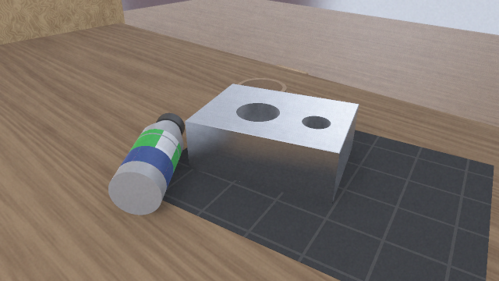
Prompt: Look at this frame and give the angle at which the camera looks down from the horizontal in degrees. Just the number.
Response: 30

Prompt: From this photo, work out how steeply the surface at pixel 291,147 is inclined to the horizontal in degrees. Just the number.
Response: 89

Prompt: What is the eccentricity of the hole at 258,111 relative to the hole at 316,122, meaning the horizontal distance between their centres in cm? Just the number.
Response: 5.6

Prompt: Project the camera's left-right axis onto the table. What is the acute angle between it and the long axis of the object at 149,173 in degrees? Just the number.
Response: 87

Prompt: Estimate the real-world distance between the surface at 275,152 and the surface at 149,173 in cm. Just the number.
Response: 10.4

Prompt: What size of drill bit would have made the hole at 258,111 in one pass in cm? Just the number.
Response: 4.2

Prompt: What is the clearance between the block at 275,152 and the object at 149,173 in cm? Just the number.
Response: 0.6

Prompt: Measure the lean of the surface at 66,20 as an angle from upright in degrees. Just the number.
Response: 0

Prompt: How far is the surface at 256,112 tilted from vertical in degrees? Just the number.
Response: 0

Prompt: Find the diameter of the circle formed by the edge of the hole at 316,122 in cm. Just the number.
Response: 2.6

